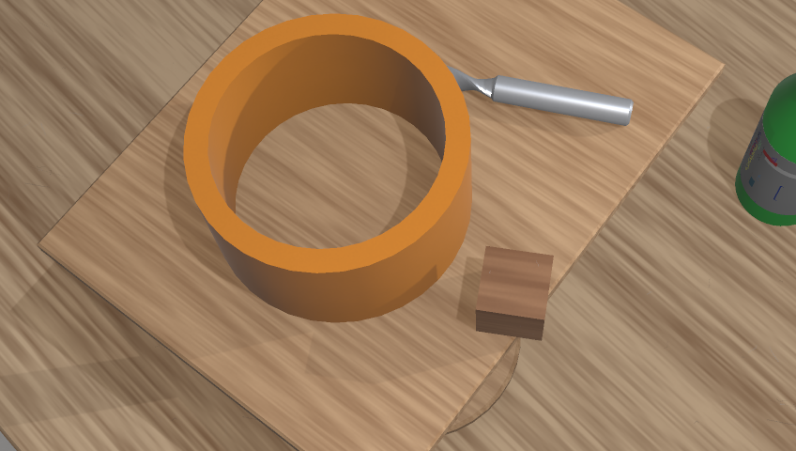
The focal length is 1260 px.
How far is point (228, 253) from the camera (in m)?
0.406
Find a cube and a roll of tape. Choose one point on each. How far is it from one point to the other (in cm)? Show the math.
Cube: at (513, 292), depth ≈ 40.4 cm
Roll of tape: at (300, 84), depth ≈ 44.1 cm
Gap in the image plane ≈ 10.0 cm
Depth gap = 44.1 - 40.4 = 3.7 cm
Total distance = sqrt(gap in the image plane^2 + depth gap^2) = sqrt(10.0^2 + 3.7^2) = 10.7 cm
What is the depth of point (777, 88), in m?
0.594
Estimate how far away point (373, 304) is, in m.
0.415
